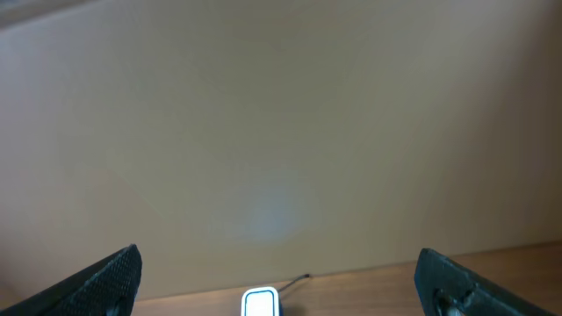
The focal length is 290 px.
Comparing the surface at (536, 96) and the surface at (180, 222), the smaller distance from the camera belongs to the surface at (536, 96).
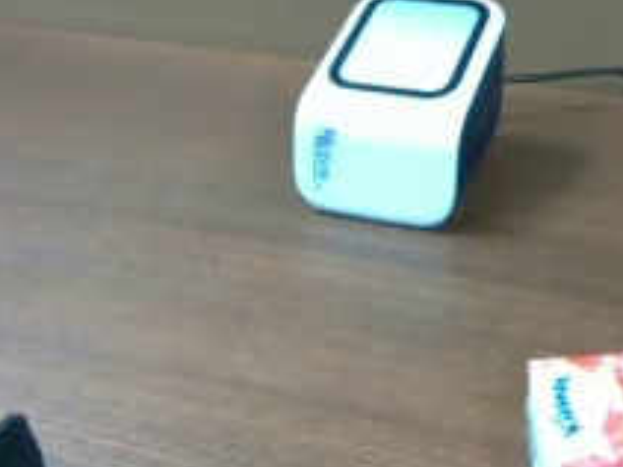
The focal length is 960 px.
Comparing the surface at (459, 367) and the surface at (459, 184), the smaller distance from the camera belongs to the surface at (459, 367).
